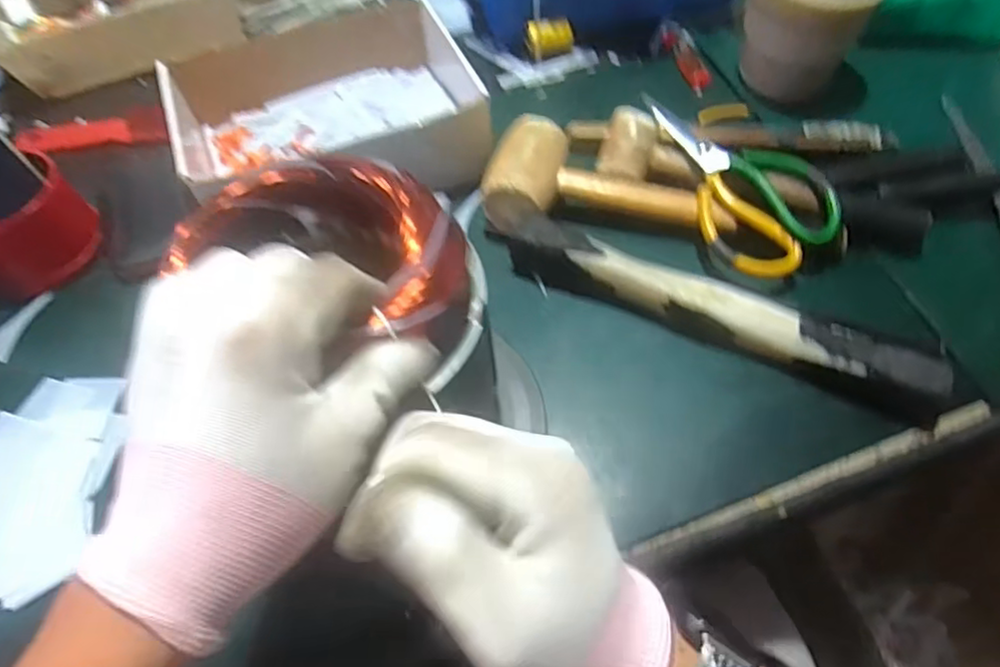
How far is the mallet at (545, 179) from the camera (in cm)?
52.4
